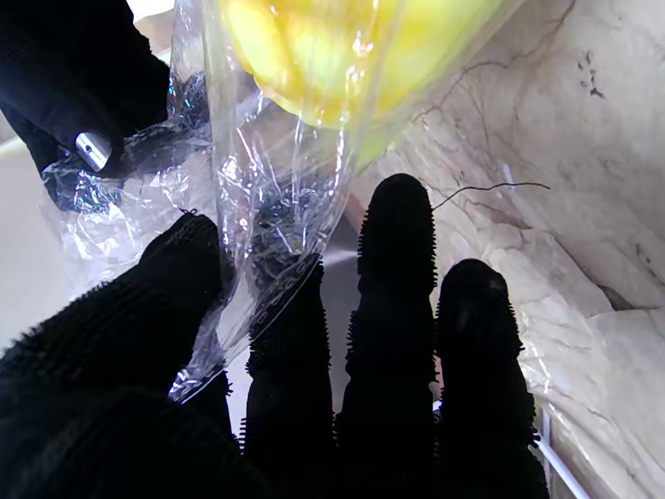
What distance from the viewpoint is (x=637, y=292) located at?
0.132 meters

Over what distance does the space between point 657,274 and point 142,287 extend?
0.470ft

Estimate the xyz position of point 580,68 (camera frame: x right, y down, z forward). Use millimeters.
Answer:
(70, -52, 116)

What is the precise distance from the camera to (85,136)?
0.142 metres

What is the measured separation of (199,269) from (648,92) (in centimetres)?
11.7

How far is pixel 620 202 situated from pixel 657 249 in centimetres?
1.7

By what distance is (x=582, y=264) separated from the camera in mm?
152

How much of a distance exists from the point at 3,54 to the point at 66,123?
3.3cm

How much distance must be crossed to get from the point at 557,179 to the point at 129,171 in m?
0.167

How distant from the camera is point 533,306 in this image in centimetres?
20.0

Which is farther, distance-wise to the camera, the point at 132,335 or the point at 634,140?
the point at 634,140

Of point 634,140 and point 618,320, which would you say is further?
point 618,320

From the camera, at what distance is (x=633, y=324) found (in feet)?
0.454

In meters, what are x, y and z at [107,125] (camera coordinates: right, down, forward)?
(-0.091, -0.050, 0.146)

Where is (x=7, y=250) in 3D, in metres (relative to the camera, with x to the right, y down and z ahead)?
(-0.623, 0.001, 0.666)

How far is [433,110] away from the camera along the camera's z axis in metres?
0.218

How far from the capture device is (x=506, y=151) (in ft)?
0.554

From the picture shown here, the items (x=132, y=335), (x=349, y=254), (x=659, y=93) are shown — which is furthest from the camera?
(x=349, y=254)

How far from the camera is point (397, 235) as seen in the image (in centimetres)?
10.3

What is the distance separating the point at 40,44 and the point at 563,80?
0.636 ft

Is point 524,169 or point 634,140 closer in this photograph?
point 634,140

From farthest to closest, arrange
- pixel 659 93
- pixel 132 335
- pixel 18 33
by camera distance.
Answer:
pixel 18 33
pixel 659 93
pixel 132 335

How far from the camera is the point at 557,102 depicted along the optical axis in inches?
5.12
